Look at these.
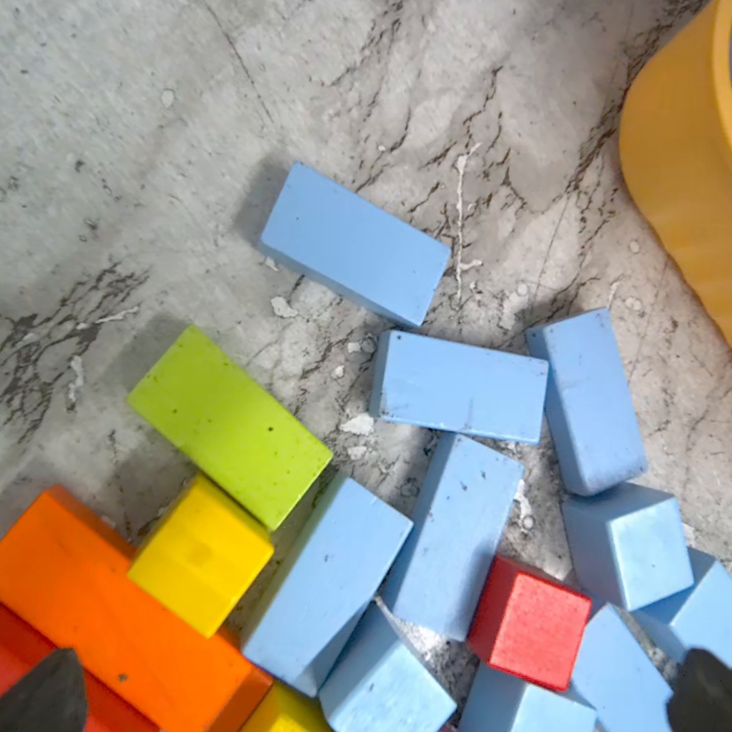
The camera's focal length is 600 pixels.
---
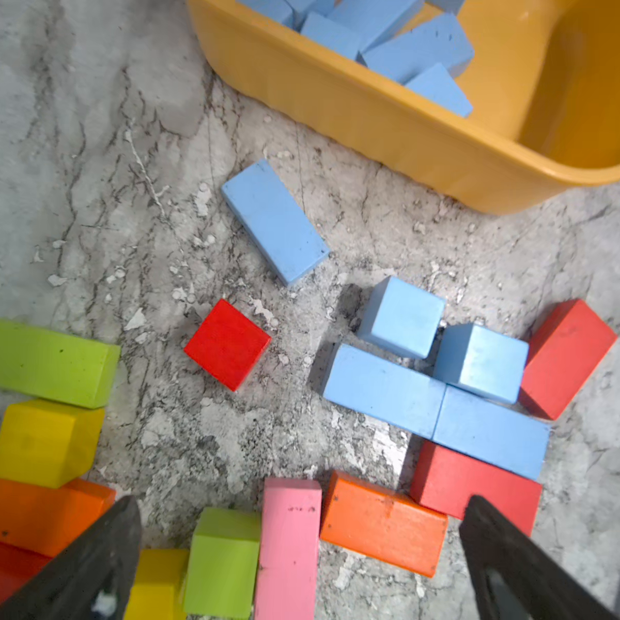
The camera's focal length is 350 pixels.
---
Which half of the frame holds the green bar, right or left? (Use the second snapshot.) left
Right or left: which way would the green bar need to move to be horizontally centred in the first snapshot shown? right
